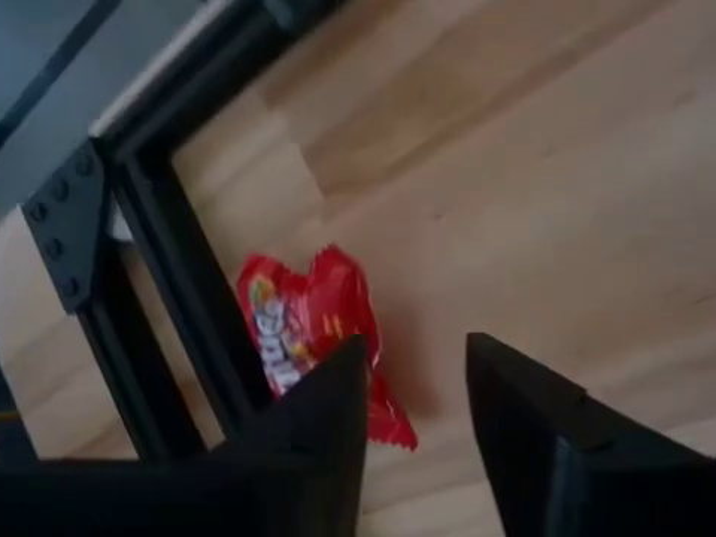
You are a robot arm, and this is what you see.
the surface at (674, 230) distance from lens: 14.0 centimeters.
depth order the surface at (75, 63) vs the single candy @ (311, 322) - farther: The surface at (75, 63).
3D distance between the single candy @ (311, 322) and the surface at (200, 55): 11.2 centimeters.
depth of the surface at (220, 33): 18.0 centimeters.
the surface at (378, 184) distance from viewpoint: 17.9 centimeters.
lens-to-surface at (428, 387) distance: 17.7 centimeters.
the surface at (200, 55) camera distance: 18.5 centimeters.
